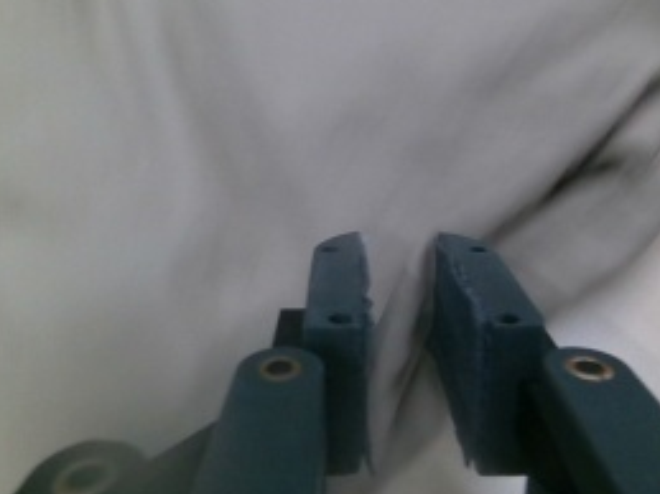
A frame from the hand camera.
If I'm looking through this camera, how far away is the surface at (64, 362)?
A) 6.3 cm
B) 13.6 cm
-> B
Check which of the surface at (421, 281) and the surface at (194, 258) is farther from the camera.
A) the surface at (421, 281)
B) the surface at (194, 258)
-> B
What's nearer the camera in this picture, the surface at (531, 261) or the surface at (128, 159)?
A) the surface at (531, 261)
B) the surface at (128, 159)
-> A
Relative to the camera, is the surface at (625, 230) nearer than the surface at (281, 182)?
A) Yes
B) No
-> A
